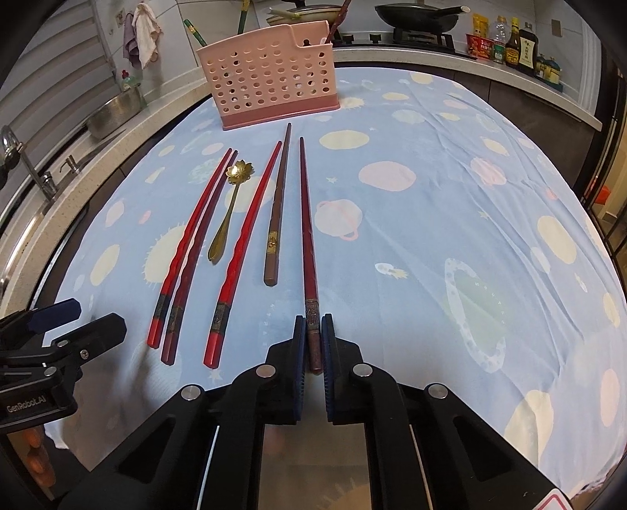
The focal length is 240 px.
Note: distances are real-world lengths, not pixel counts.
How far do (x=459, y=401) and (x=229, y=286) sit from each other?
0.137m

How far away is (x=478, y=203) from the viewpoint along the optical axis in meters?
0.160

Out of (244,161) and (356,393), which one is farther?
(244,161)

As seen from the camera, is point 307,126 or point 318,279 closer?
point 318,279

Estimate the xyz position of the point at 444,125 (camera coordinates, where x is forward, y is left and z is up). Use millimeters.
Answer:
(243, -166, 177)

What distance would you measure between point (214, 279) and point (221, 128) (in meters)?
0.298

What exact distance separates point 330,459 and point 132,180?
0.425 m

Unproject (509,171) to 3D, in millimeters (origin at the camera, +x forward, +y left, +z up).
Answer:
(181, -206, 97)

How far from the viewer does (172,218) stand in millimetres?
206

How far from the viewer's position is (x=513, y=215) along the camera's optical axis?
5.85 inches

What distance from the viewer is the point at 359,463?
8.2 centimetres

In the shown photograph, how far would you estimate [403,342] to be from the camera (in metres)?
0.114

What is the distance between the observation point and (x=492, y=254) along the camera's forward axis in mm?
133

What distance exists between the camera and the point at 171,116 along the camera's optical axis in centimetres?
41.7

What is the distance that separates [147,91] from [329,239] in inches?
43.28

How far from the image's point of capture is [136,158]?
371mm

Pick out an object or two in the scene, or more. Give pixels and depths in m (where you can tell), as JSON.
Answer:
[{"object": "blue tablecloth", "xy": [431, 235], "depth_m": 0.150}, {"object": "black pan", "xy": [415, 15]}, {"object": "gold flower spoon", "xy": [229, 204], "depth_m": 0.199}, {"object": "pink perforated utensil holder", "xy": [270, 82], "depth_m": 0.262}]
